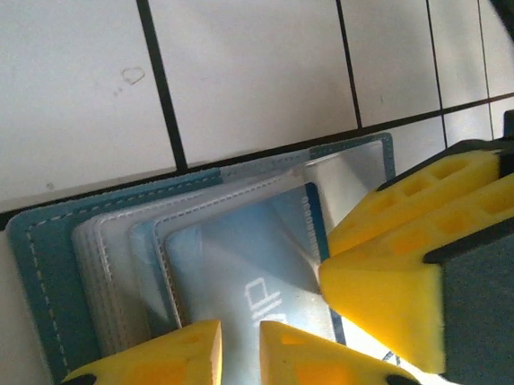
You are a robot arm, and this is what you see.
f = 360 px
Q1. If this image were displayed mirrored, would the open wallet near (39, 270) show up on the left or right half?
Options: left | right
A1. right

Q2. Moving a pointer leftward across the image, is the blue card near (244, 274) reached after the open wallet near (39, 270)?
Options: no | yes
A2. no

